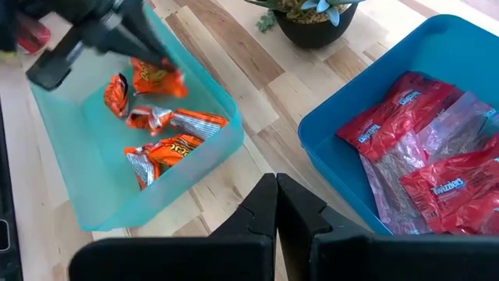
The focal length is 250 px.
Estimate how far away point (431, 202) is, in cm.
22.0
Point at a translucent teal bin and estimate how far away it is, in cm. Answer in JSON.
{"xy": [90, 136], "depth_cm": 35.6}
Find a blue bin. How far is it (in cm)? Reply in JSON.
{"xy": [447, 50], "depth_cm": 24.5}
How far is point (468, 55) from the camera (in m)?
0.232
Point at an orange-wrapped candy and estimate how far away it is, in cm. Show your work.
Pixel: (115, 92)
Endpoints: (104, 95), (127, 95)
Apparent size = 127 - 104 = 23 px
Actual size ≈ 3.0 cm
Distance = focal length * actual size / apparent size = 250 * 3.0 / 23 = 32.6 cm
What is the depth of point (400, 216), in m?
0.228
